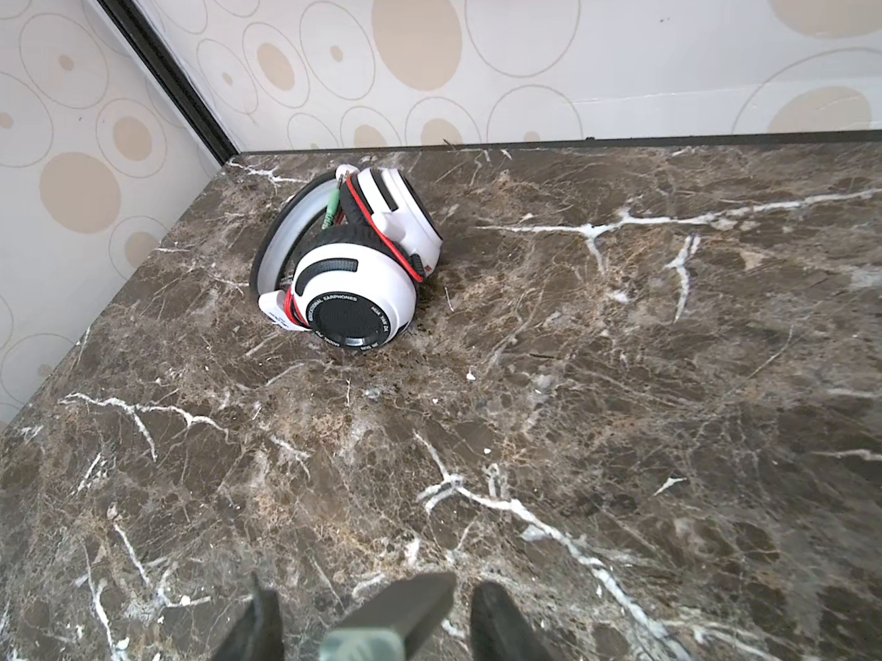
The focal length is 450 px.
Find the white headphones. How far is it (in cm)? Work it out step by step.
Location: (373, 247)
Opposite edges: (313, 331), (388, 169)
Apparent span = √((388 - 313)² + (331 - 169)²) = 179 px
Physical span ≈ 13.4 cm
Distance = focal length × physical span / apparent span = 450 × 13.4 / 179 = 33.7 cm
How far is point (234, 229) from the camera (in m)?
0.606
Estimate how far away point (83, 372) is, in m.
0.576
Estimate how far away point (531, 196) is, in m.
0.403
